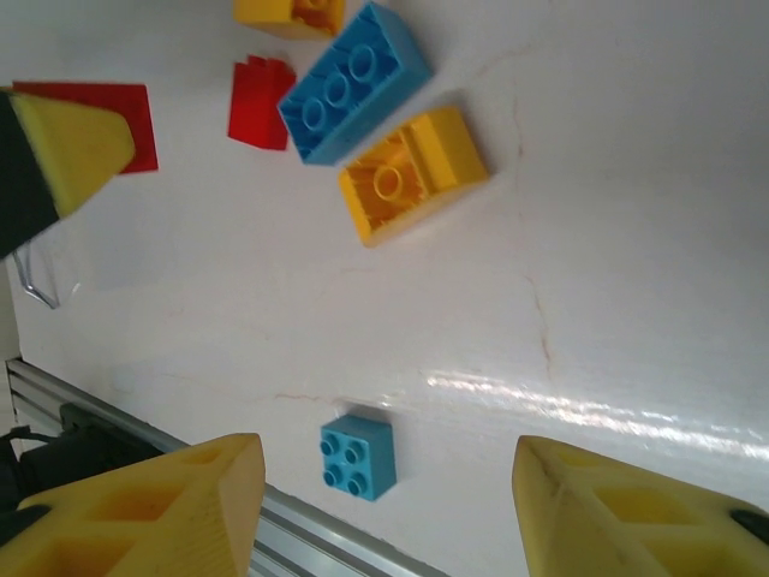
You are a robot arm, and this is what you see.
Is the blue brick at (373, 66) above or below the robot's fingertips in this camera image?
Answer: The blue brick at (373, 66) appears above the robot's fingertips in the camera image.
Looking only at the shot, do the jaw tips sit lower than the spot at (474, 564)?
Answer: No.
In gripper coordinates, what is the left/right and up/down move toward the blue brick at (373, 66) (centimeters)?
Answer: In the gripper's own frame, pointing the fingers straight at the blue brick at (373, 66) calls for a shift of 1 cm left and 7 cm up.
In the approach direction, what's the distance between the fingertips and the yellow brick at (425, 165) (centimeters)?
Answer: About 11 cm along the axis.
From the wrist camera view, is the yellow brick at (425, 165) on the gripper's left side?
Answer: No
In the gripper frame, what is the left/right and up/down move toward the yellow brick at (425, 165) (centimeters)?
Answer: It's 1 cm right and 3 cm up in the gripper's frame.
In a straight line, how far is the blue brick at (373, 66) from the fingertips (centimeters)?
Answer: Distance is 15 cm.
